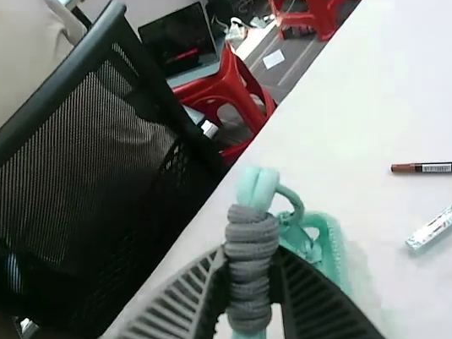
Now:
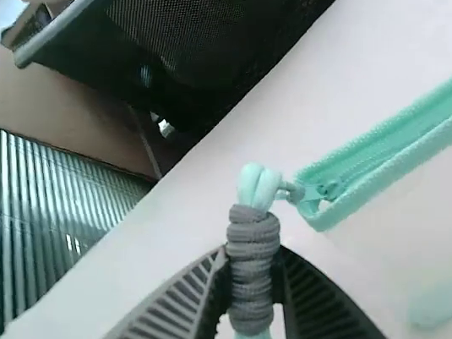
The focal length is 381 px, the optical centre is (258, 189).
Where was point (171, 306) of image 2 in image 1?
on the gripper
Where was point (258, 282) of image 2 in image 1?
moved
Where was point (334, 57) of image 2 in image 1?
hidden
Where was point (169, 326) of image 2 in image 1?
on the gripper
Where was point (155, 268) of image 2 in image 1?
out of view
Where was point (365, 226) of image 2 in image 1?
out of view
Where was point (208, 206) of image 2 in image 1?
out of view
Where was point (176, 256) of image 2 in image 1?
out of view
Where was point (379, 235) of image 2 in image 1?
out of view
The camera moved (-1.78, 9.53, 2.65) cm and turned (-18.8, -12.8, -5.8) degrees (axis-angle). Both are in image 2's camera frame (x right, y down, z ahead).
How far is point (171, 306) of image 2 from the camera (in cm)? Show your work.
Same point in image 1: it moves with the camera, so can't triangulate
Depth ≈ 9.9 cm
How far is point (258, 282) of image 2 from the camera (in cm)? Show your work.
Same point in image 1: it moved, so can't triangulate
Depth ≈ 12.2 cm
